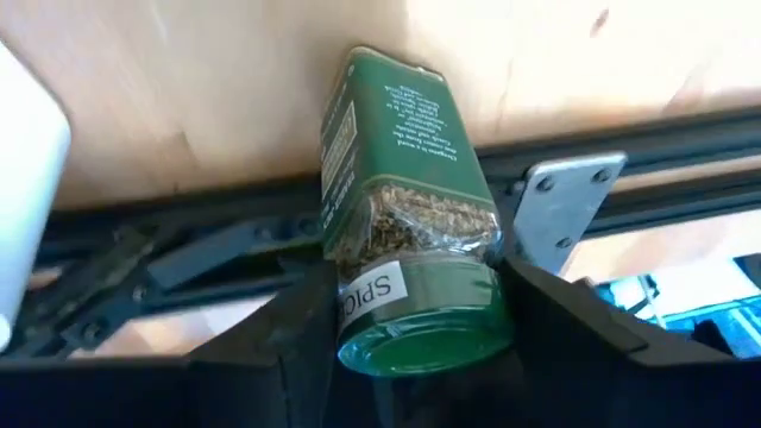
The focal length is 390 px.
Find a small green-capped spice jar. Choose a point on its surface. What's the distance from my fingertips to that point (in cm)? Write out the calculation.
Where the fingertips would meet: at (415, 278), depth ≈ 10.9 cm
Small green-capped spice jar: at (423, 320), depth ≈ 8.2 cm
Ahead = object depth − fingertip depth = 8.2 − 10.9 = -2.7 cm
Right of the fingertips ≈ -0.1 cm
Down from the fingertips ≈ 0.4 cm
Total distance = √(ahead² + right² + down²) = √((-2.7)² + (-0.1)² + 0.4²) = 2.7 cm
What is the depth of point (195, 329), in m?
0.274
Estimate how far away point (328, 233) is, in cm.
11.5
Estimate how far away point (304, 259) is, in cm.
20.3
